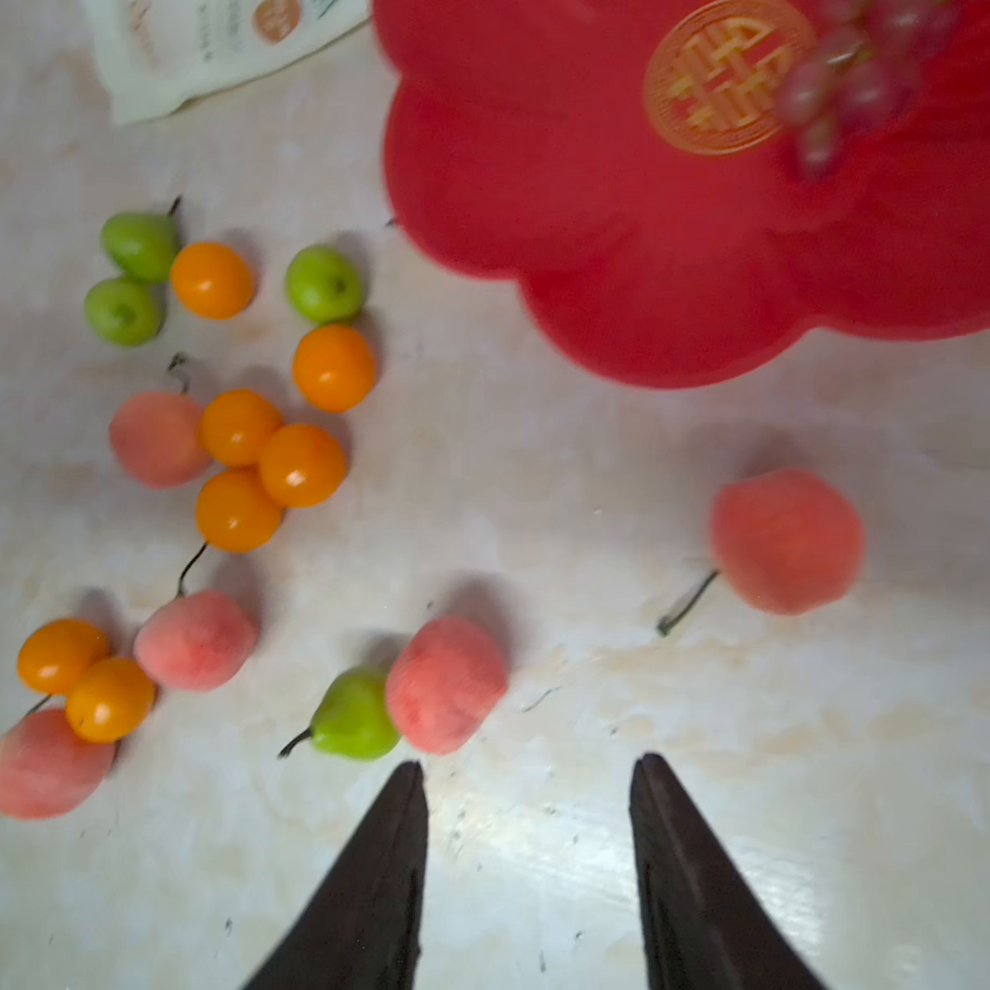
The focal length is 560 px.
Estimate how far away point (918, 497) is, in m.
0.18
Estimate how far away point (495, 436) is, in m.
0.23
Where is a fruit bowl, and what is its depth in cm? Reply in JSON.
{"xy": [614, 283], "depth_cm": 19.3}
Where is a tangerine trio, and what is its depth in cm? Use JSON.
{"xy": [303, 464], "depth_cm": 22.0}
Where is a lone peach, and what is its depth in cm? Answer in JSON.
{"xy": [785, 541], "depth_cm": 15.4}
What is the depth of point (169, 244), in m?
0.27
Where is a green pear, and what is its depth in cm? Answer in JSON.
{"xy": [354, 716], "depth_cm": 19.9}
